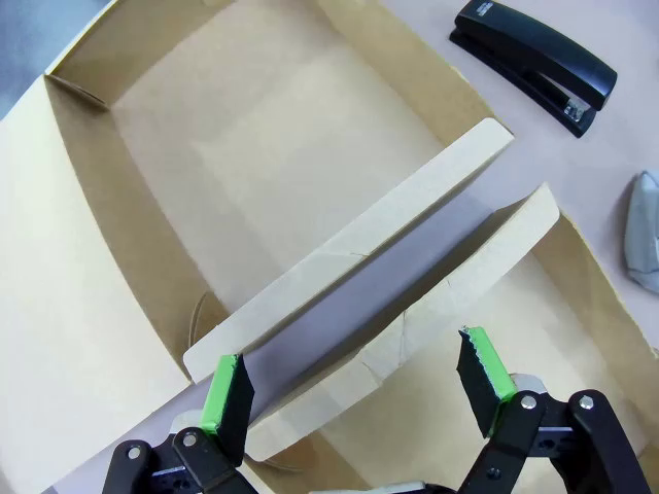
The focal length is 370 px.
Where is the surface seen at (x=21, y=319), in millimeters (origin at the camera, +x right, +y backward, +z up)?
(-174, -157, -38)

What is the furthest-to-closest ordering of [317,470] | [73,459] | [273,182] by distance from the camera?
[273,182] → [317,470] → [73,459]

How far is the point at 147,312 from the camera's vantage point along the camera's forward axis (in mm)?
167

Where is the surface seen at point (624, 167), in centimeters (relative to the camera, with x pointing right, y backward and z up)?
(23.0, -22.1, 6.6)

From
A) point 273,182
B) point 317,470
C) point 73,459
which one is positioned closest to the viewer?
point 73,459

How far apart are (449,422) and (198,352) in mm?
172

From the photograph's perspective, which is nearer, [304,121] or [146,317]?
[146,317]

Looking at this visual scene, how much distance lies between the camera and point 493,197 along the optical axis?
0.233m

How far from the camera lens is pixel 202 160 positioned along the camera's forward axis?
259 mm

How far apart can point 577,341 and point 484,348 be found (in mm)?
160

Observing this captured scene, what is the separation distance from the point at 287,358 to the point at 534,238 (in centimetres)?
17.0

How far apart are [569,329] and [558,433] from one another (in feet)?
0.570

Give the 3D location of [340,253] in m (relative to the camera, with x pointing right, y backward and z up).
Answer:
(0.004, -0.145, 0.000)

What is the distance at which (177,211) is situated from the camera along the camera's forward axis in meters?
0.258

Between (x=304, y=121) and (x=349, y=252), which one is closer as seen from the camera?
(x=349, y=252)

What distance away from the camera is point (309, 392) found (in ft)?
0.459

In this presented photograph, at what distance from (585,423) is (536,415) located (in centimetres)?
1.5

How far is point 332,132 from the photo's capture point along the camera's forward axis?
0.248 meters

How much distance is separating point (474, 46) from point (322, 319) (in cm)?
22.8

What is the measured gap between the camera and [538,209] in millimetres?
146

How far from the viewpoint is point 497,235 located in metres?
0.146

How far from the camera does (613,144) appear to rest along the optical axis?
0.223 metres
